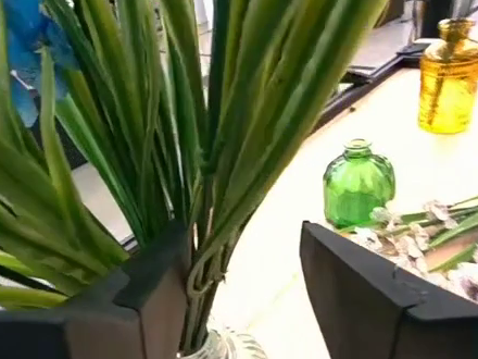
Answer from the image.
Would a robot that believes the green vase at pixel column 360, row 175 is further right than the yellow vase at pixel column 452, row 62 in this view be mistaken?
=> Yes
From the camera's view, which side of the blue flower stem at pixel column 34, row 297 faces away from the green vase at pixel column 360, row 175, left or right, so a sideways reach there won't hit the green vase at pixel column 360, row 175?
=> Left
Which way, right or left in the camera view, would the yellow vase at pixel column 452, row 62 need to slide to close the horizontal gap with the blue flower stem at pixel column 34, row 297?
=> Left
